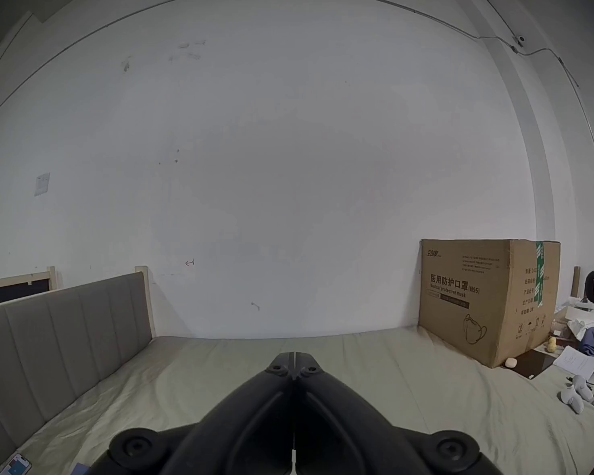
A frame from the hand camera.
Say the depth of the spot at pixel (273, 183).
Answer:
113.4 centimetres
The spot at pixel (408, 219): how much farther than the spot at pixel (342, 340)?
Answer:
16.6 centimetres
The spot at pixel (432, 178) — depth?
Answer:
120.6 centimetres
Work out how far the spot at pixel (248, 318) is from the camera's viewpoint.
Answer:
110.0 centimetres
What's the distance to the spot at pixel (409, 156) from the camera position?
Answer:
119.7 centimetres
Taking depth into account, what's the distance between the spot at pixel (408, 219) and the spot at pixel (256, 108)?
Answer:
104.2 centimetres
